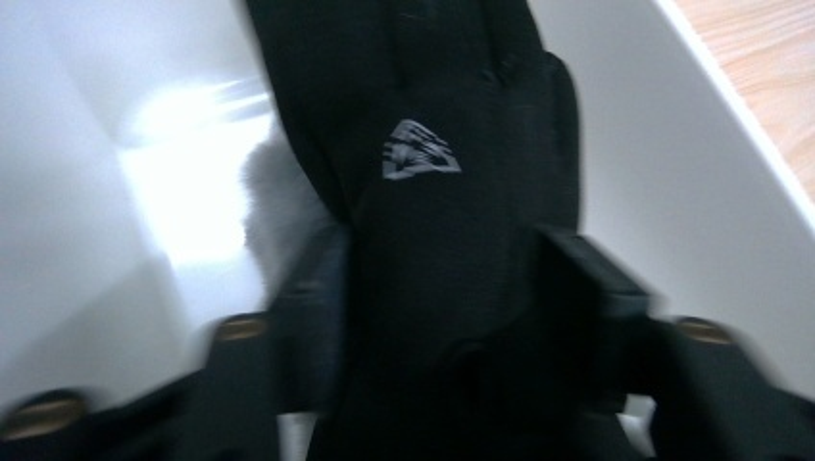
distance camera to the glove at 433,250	0.094 metres.
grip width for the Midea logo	Not visible.
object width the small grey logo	0.017 metres.
